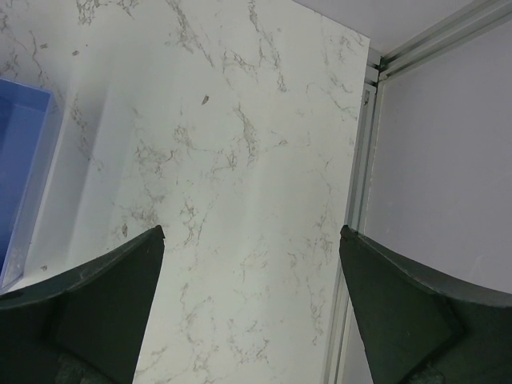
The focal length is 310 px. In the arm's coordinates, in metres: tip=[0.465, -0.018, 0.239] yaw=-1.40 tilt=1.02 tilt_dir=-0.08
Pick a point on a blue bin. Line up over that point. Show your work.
Blue bin: pixel (30, 118)
Where the gripper would land: (179, 230)
Gap right in the picture ~ -0.146 m
Gap up in the picture ~ 0.111 m
Picture right, in the arm's axes = (cos(yaw), sin(yaw)) = (cos(-1.40), sin(-1.40)) = (0.170, -0.985)
Picture up, in the arm's axes = (-sin(yaw), cos(yaw)) = (0.985, 0.170)
Move = gap right * picture right + gap up * picture up = -0.146 * (0.170, -0.985) + 0.111 * (0.985, 0.170) = (0.085, 0.163) m
Target = tip + move = (0.465, -0.018) + (0.085, 0.163) = (0.550, 0.145) m
Distance to move = sqrt(0.085**2 + 0.163**2) = 0.184 m
Lined up before the move (within 0.02 m)? 0.184 >= 0.02, so no
